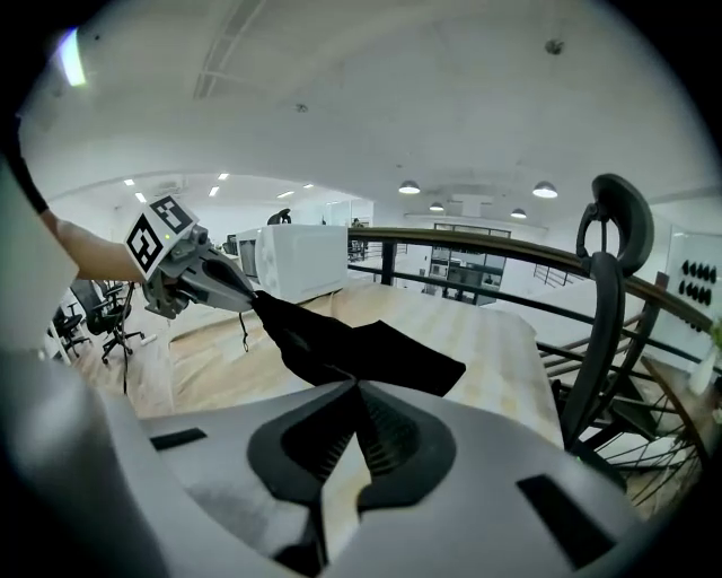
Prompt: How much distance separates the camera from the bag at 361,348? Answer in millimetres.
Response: 338 millimetres

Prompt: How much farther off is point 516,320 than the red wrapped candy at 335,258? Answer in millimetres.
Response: not in the image

